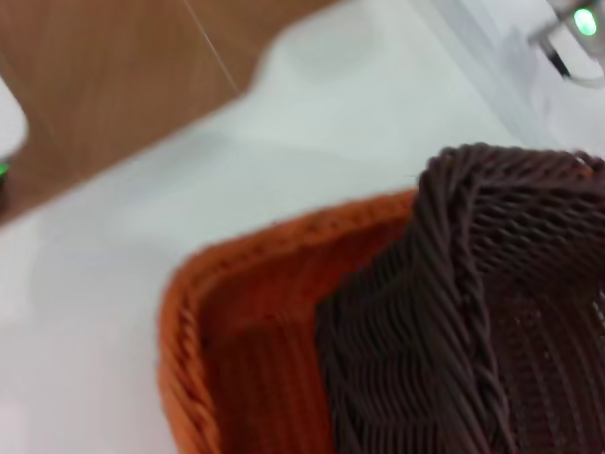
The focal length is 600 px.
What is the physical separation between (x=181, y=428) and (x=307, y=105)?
24.2 cm

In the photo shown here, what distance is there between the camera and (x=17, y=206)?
1.024 m

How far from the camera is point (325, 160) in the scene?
1.321 feet

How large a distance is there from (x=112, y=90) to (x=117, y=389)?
95.6 cm

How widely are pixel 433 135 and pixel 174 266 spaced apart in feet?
0.793

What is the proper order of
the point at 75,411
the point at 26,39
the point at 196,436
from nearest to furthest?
the point at 196,436, the point at 75,411, the point at 26,39

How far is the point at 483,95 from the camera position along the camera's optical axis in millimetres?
516

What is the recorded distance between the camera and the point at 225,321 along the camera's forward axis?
0.319m

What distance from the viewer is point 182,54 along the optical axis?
1.247 m

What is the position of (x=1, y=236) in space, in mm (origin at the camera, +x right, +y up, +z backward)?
(-138, -5, -282)

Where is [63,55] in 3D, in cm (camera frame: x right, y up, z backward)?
(-43.5, 31.3, -111.4)

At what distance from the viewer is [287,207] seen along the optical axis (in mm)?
378

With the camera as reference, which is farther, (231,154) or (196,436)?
(231,154)

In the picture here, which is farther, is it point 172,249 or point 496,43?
point 496,43

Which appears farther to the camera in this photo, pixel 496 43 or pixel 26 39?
pixel 26 39

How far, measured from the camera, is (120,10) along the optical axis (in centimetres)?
119.0

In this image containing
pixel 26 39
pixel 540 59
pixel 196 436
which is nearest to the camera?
pixel 196 436

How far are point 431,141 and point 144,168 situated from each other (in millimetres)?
235

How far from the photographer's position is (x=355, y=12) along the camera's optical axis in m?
0.444

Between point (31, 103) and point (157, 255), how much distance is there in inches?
34.47

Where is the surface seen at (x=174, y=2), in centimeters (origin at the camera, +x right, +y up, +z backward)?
(-26.4, 46.4, -125.7)

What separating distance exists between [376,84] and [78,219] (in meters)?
0.238

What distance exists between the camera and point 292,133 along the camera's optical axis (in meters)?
0.390
